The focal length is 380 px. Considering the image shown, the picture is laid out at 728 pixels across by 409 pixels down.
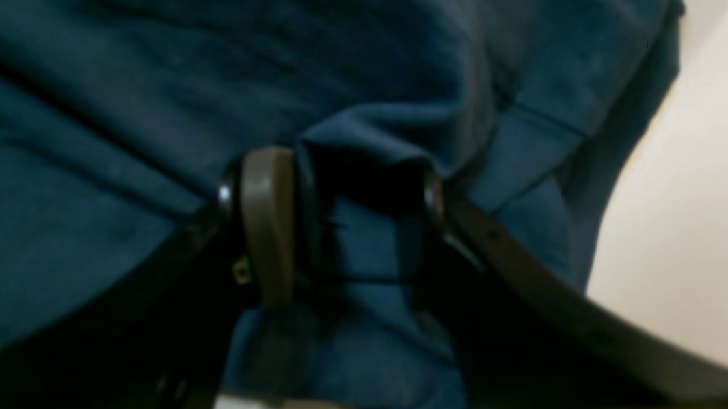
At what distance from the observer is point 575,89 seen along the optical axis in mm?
121

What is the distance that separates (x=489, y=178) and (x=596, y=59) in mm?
52

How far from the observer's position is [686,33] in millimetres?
137

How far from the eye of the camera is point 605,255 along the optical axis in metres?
0.128

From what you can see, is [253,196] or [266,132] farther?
[266,132]

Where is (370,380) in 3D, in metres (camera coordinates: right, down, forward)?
(0.002, 0.048, 0.102)

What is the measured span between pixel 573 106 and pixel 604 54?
1.9 cm

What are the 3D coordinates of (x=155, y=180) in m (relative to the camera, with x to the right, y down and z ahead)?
(-0.060, -0.007, 0.104)

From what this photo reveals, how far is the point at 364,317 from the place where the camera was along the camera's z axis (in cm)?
10.5

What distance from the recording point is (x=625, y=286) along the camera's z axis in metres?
0.130

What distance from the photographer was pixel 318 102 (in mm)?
109

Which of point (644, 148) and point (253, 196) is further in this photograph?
point (644, 148)

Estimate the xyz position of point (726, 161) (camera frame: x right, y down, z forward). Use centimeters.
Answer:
(13.0, -1.5, 14.0)

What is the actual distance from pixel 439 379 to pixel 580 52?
4.30 inches

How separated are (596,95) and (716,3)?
7.0 centimetres

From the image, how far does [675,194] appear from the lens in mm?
135

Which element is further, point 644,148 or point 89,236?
point 644,148

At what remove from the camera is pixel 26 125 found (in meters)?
0.098

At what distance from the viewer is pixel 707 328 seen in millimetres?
138

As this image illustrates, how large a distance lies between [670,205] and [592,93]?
5.1cm
